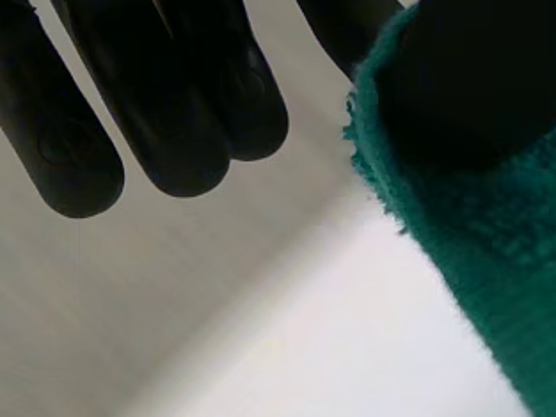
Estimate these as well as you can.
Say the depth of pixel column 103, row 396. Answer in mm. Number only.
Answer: 582
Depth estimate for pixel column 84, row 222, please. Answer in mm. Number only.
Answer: 568
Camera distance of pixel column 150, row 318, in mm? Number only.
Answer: 597
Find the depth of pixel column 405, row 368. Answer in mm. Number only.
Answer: 419
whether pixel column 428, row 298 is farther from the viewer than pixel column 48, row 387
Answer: nope
